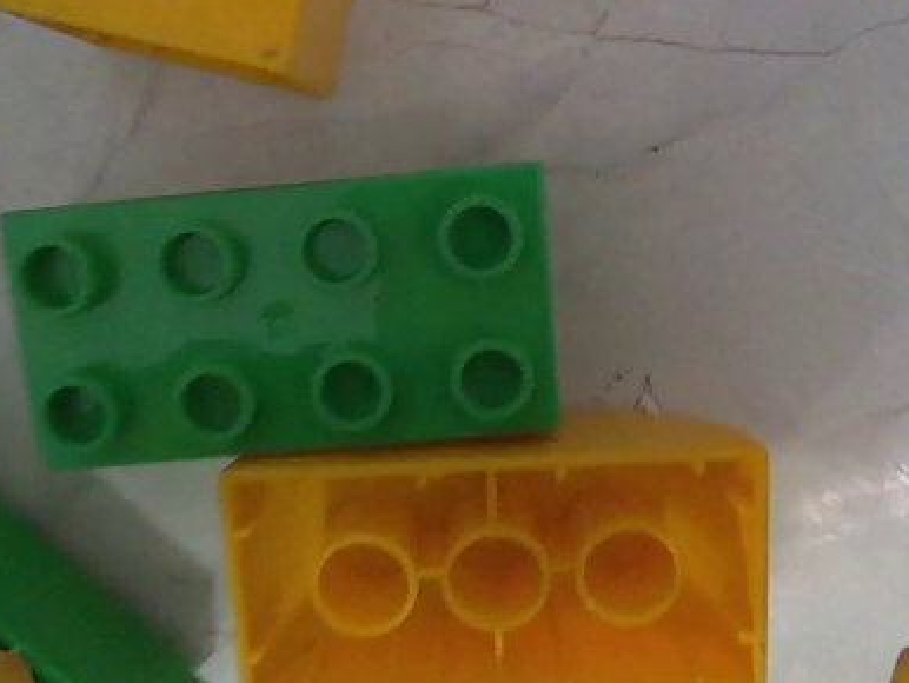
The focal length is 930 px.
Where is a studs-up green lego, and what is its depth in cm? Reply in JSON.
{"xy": [283, 314], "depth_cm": 10.6}
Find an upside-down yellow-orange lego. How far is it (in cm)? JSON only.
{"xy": [495, 566], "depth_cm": 11.6}
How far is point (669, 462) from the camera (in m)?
0.111
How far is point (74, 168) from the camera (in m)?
0.123
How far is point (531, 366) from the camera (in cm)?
10.4
